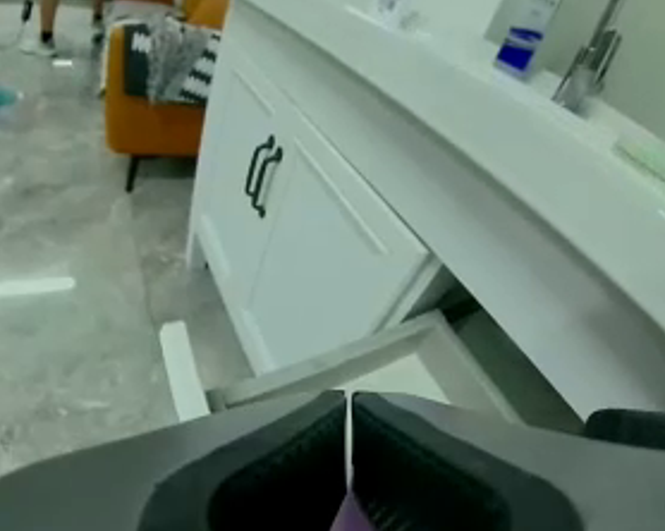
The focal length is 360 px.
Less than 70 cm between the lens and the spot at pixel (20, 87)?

no

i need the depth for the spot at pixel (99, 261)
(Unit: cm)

91.5 cm

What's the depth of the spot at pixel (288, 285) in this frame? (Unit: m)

0.523 m

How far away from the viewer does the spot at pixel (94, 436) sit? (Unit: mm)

637 mm

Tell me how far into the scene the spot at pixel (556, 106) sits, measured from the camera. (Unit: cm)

48.8 cm

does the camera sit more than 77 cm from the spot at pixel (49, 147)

yes

